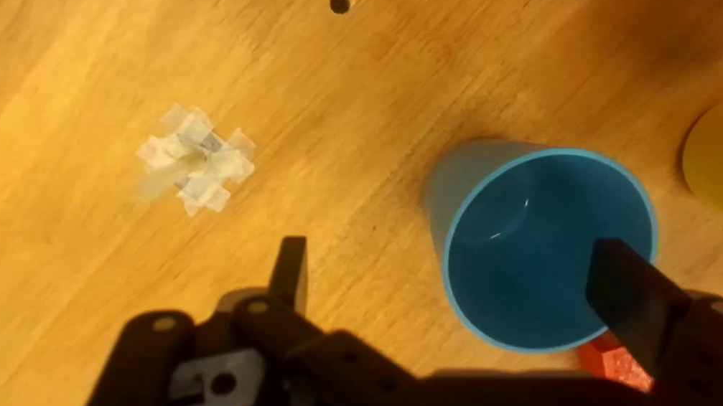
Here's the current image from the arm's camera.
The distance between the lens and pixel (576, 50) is 25.1 cm.
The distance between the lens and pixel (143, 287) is 26.8 cm.
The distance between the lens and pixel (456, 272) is 23.9 cm.
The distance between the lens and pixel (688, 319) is 11.3 cm.
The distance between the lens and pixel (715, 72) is 26.0 cm.
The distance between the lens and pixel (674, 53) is 25.5 cm.
